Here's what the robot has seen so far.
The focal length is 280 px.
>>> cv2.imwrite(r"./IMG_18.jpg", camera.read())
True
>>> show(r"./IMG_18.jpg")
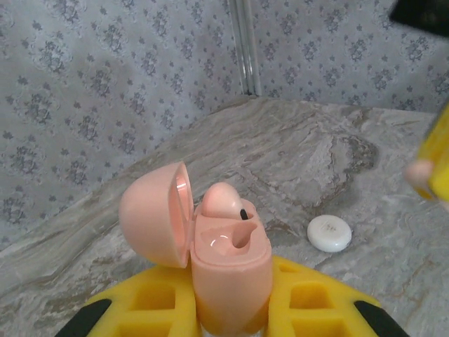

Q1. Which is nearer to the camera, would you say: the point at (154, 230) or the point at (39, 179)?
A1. The point at (154, 230)

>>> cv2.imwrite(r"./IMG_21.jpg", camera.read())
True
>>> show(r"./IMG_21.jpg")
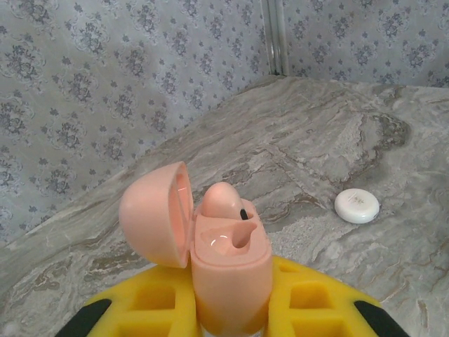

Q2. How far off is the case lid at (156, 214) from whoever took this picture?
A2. 6.4cm

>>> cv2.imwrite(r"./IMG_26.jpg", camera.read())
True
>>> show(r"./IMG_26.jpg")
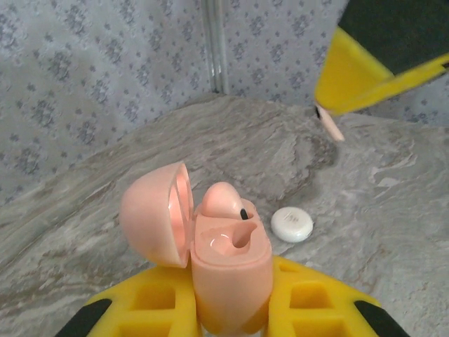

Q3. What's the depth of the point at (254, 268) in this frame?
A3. 6.0cm

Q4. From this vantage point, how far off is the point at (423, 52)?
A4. 11.4cm

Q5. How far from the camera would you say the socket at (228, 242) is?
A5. 7.4cm

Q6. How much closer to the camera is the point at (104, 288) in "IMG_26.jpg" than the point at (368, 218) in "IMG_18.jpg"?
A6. 5.2cm

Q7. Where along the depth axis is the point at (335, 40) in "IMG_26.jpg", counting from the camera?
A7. 13.1cm

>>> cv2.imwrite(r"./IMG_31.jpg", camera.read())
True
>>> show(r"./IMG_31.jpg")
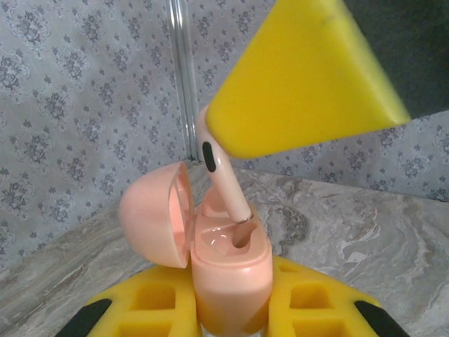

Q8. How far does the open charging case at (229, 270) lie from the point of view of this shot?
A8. 5.9cm

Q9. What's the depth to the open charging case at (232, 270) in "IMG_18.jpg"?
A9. 5.9cm

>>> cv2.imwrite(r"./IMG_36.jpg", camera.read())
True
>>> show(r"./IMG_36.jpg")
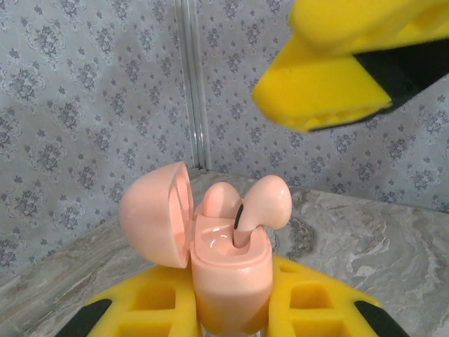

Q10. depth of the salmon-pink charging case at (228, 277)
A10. 5.9cm

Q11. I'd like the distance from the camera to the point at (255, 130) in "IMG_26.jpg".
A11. 57.1cm

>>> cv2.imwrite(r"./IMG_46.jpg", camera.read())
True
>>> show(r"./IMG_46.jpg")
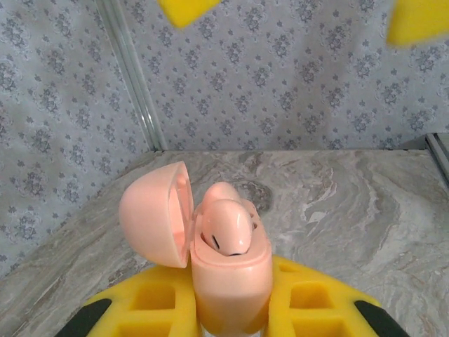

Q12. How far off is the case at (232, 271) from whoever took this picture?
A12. 6.0cm

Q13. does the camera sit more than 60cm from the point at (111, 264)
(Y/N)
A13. N

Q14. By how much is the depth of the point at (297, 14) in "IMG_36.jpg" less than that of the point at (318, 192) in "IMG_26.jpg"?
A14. 32.4cm

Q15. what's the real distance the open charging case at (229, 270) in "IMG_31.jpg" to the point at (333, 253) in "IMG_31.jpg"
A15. 42.3cm

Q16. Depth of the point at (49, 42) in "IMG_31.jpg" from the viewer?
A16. 48.6cm

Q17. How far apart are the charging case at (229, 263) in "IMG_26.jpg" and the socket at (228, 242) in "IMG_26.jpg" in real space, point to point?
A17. 1.4cm

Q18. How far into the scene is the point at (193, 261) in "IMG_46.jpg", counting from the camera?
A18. 6.4cm

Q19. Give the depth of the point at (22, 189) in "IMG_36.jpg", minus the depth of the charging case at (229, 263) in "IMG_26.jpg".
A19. 41.0cm

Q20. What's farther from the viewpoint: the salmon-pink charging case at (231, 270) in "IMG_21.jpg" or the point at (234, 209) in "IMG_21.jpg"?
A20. The point at (234, 209) in "IMG_21.jpg"

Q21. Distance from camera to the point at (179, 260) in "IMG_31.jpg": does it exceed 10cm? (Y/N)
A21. N

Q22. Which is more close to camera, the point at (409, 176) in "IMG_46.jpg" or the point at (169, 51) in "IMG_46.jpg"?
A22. The point at (409, 176) in "IMG_46.jpg"

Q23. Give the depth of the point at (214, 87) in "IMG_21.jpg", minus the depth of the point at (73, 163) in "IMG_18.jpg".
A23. 19.3cm

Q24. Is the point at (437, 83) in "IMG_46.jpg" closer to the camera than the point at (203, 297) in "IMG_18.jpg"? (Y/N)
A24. N

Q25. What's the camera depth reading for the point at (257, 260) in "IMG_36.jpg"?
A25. 6.1cm

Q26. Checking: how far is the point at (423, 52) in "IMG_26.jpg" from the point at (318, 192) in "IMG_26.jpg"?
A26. 29.8cm

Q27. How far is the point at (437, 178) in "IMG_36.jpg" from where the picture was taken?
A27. 58.9cm

